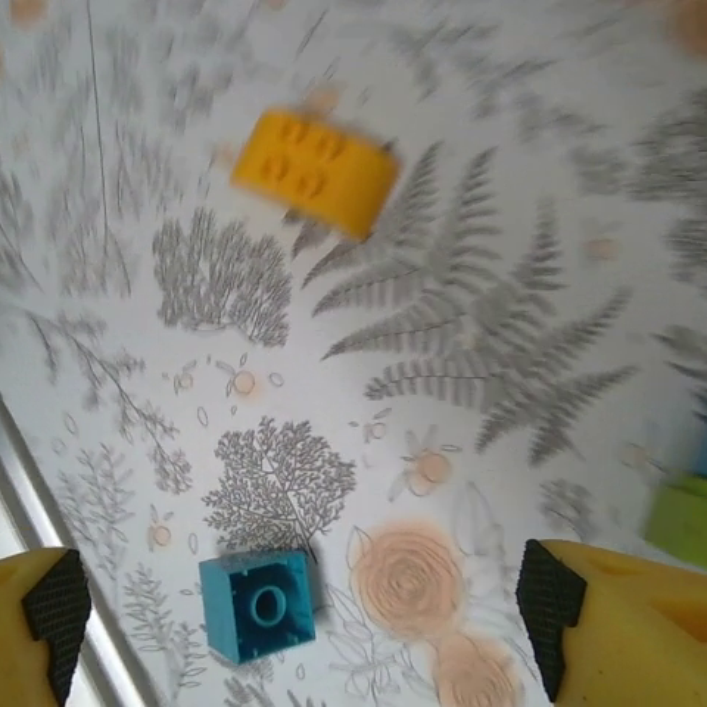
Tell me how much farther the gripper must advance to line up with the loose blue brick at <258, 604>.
8 cm
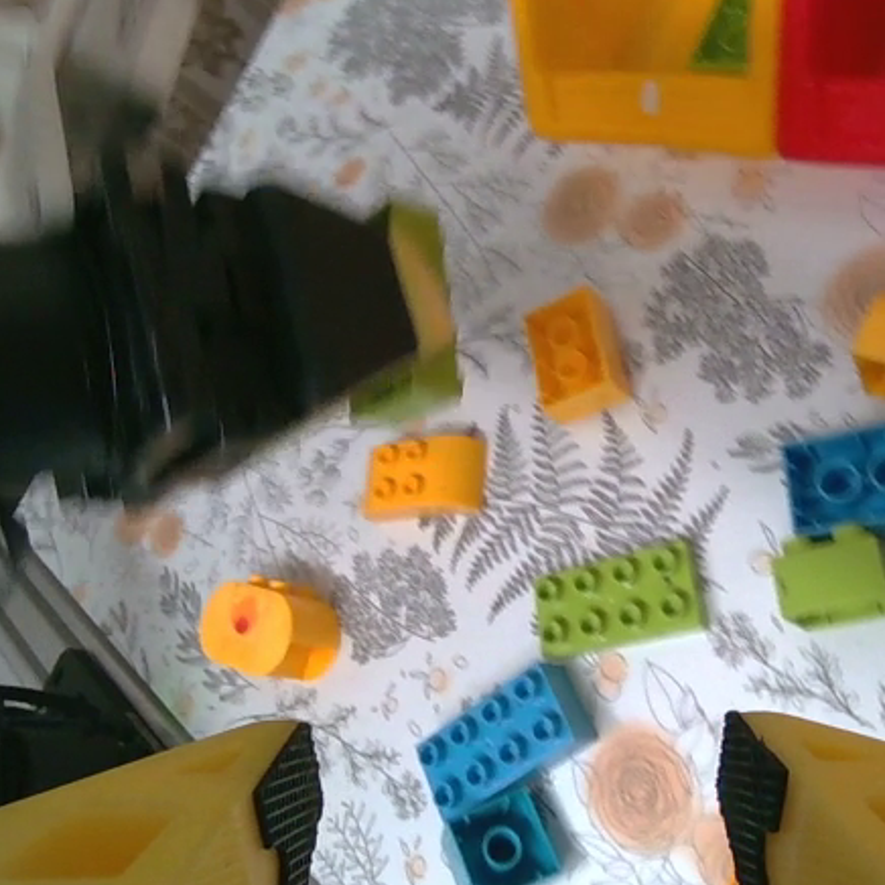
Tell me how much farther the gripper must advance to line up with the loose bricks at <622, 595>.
17 cm
